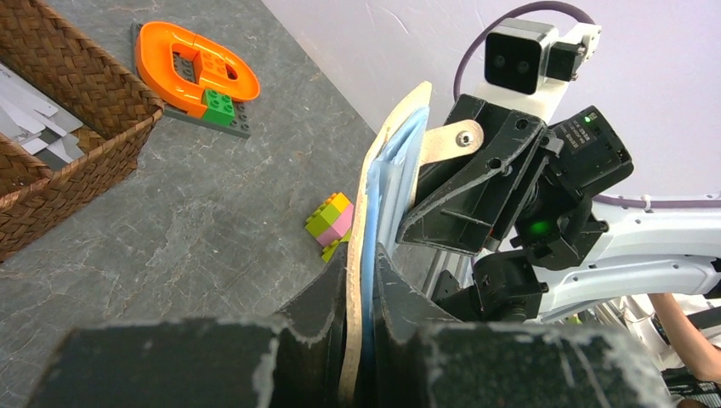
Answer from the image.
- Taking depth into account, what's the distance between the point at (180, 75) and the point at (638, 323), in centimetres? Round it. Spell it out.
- one hundred forty-five centimetres
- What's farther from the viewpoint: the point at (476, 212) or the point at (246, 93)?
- the point at (246, 93)
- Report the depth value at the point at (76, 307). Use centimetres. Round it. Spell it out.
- twenty-four centimetres
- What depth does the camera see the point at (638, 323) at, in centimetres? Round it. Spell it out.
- one hundred nineteen centimetres
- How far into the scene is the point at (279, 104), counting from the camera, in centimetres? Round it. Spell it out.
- fifty-five centimetres
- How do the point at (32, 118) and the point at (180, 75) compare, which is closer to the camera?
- the point at (32, 118)
